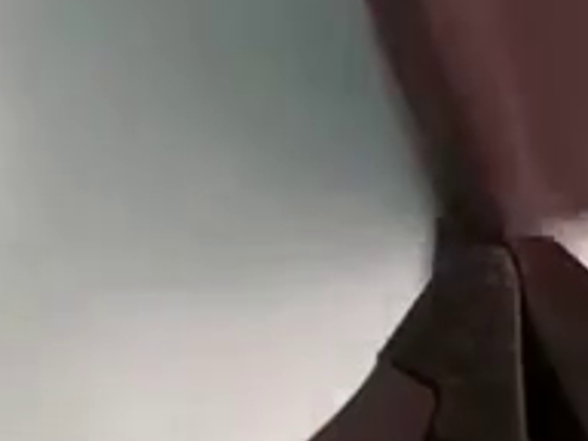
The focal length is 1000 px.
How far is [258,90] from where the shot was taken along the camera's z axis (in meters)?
0.207

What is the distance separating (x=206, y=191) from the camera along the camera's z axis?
205 mm

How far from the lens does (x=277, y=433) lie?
0.722 feet

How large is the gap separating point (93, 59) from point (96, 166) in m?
0.020

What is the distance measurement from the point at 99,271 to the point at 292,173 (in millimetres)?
44

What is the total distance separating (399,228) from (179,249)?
5.2cm

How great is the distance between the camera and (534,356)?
8.0 cm

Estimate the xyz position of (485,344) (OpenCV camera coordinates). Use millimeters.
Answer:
(15, 10, 79)

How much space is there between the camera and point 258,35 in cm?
20.5

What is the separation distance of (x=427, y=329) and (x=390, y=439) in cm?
1.8

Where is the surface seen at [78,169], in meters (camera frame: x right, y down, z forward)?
(-0.040, -0.010, 0.193)

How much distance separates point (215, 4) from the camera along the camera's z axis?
20.0 centimetres

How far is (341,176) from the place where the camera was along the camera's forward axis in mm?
218

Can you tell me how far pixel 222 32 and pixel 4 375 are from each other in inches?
3.03

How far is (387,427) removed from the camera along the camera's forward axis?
2.62 inches

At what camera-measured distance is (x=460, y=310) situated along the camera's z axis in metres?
0.085

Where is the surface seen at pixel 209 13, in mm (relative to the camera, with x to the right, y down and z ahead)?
(-17, -42, 200)
